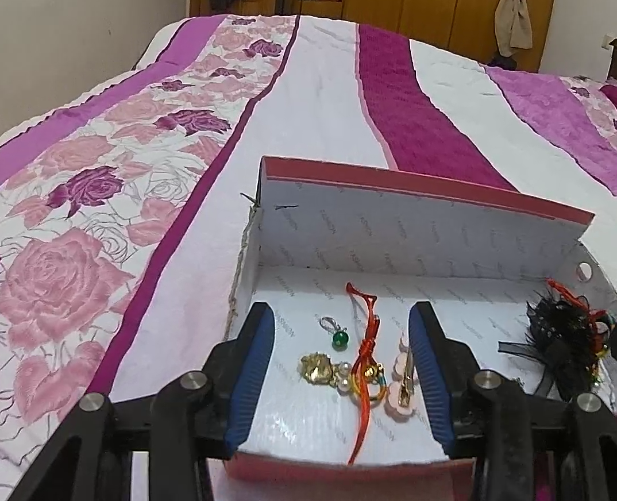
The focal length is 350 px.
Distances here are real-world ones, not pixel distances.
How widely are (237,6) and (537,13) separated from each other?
2.386m

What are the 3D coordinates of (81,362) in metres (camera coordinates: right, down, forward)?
(-0.140, 0.071, 0.177)

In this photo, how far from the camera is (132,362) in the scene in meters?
0.185

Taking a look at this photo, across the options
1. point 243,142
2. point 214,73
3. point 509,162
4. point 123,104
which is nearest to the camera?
point 243,142

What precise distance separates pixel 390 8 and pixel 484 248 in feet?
7.964

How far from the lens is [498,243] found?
25.1 cm

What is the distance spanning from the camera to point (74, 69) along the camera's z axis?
1423mm

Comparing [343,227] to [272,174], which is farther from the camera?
[343,227]

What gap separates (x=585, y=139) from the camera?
2.541 feet

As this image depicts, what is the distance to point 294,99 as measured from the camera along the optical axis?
23.97 inches

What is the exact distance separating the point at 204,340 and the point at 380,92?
73.5cm

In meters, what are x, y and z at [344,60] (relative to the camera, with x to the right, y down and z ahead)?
(0.096, -0.538, 0.894)

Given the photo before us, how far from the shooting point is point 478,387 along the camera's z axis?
71 millimetres

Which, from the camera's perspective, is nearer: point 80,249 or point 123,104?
point 80,249

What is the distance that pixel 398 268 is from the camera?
0.268m

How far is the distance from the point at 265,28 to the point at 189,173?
876mm

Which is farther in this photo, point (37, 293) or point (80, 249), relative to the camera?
point (80, 249)

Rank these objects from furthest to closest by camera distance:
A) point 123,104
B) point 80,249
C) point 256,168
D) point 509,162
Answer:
point 123,104, point 509,162, point 256,168, point 80,249

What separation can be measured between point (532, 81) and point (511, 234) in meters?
1.145

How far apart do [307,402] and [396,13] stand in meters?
2.565

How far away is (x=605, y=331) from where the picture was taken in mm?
177

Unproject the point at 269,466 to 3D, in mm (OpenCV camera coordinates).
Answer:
(-17, 84, 118)

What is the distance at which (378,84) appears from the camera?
81.9cm
